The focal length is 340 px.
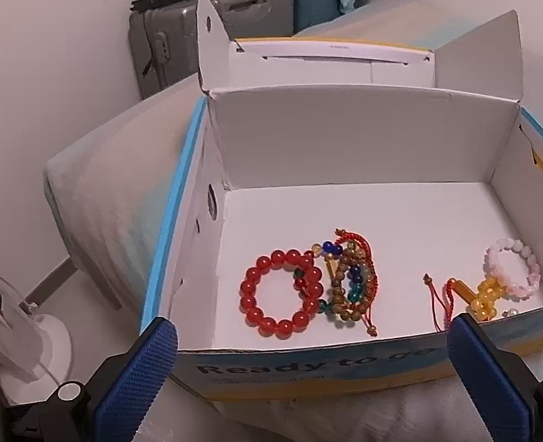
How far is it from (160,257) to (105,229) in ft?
0.858

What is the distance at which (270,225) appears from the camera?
1.105 feet

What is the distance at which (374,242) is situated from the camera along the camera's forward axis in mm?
312

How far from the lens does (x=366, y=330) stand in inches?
9.98

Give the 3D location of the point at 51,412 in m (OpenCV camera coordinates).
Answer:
(-0.054, 0.044, 0.058)

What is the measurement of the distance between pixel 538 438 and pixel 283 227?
0.968 ft

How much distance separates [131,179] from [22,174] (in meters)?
0.601

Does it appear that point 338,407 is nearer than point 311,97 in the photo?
Yes

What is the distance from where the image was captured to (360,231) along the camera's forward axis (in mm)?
323

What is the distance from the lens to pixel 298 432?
23.9 centimetres

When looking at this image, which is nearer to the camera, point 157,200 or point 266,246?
point 266,246

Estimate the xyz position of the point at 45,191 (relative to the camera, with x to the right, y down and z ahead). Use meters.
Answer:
(-0.442, -0.058, 0.555)

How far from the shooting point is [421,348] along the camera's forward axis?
14.9 centimetres

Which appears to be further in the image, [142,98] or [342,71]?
[142,98]

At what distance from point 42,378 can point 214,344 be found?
2.637 ft

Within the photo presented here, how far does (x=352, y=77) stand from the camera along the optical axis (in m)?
0.495

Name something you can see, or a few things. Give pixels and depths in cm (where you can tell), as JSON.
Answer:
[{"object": "open cardboard box", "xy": [313, 366], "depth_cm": 15.8}, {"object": "red bead bracelet", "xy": [282, 296]}, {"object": "pink-white bead bracelet", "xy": [515, 266]}]

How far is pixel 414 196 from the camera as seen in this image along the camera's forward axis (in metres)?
0.353
